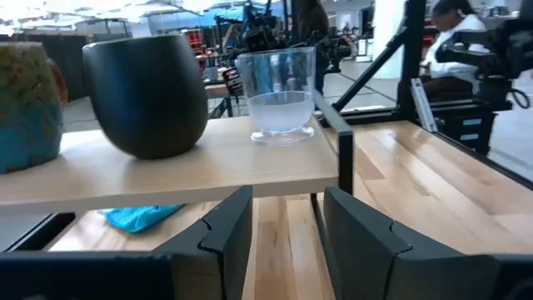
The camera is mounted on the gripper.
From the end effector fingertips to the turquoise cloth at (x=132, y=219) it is 37.7 centimetres.
